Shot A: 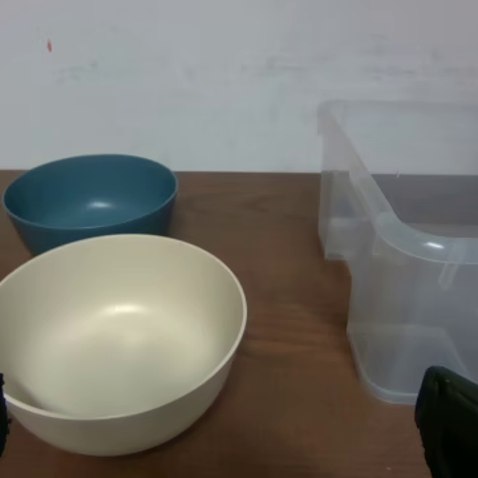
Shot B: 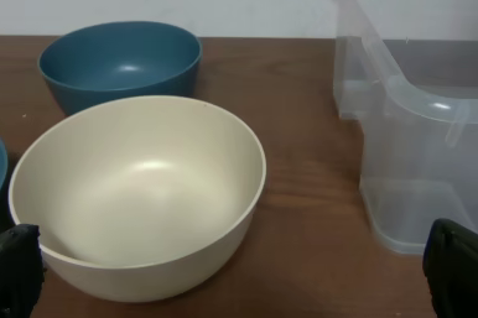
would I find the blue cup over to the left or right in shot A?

Left.

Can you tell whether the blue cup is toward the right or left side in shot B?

Left.

